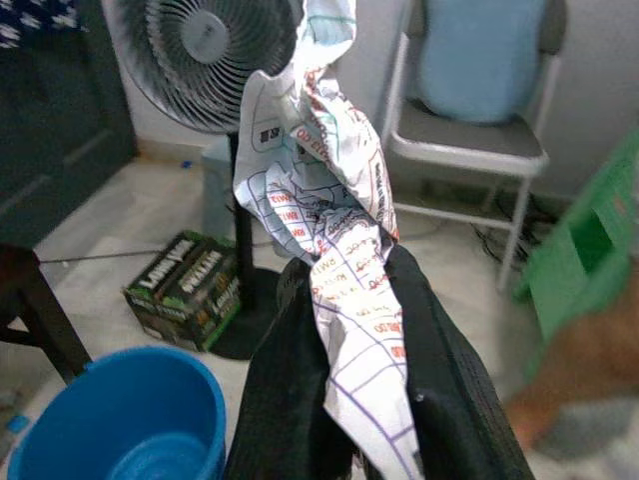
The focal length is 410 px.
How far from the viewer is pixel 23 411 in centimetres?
83.2

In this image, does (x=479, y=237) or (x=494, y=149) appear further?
(x=479, y=237)

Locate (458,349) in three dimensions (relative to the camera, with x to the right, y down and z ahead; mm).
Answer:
(22, 17, 64)

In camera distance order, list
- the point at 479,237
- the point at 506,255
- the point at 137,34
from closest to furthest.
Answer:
1. the point at 137,34
2. the point at 506,255
3. the point at 479,237

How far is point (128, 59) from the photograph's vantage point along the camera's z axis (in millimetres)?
544

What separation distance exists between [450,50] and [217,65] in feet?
2.236

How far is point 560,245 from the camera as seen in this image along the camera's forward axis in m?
0.911

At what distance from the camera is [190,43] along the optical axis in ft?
1.739

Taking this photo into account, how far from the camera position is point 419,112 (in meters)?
1.069

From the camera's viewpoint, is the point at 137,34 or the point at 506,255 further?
the point at 506,255

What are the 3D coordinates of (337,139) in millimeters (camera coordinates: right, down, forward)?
(3, -17, 68)

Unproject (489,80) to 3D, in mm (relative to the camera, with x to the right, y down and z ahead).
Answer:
(422, -391, 986)

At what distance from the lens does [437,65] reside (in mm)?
1007

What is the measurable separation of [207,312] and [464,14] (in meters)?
0.920

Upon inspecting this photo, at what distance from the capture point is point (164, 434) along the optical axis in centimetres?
78.2

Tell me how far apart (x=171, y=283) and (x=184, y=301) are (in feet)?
0.214

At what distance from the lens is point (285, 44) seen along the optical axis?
1.736 feet

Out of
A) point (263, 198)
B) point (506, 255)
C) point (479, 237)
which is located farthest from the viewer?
point (479, 237)

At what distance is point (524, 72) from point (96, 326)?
121.3 cm

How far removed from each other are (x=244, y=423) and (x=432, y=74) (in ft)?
3.603

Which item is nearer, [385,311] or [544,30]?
[385,311]

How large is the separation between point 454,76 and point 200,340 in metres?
0.877

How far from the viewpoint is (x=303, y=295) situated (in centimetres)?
6.7
